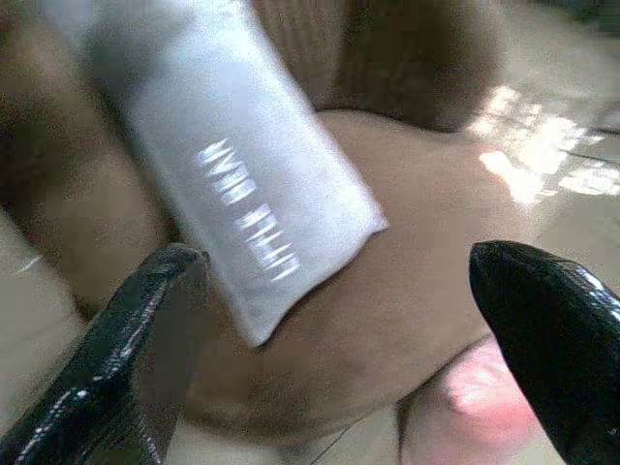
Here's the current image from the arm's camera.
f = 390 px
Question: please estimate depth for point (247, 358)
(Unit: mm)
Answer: Approximately 419 mm.

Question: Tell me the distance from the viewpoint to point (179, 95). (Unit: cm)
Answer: Approximately 40.4 cm.

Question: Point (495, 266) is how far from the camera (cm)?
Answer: Approximately 9.3 cm.

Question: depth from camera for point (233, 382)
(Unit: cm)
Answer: Approximately 41.6 cm.

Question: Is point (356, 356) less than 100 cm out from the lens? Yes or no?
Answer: Yes.

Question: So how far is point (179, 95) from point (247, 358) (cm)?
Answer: Approximately 28.5 cm.

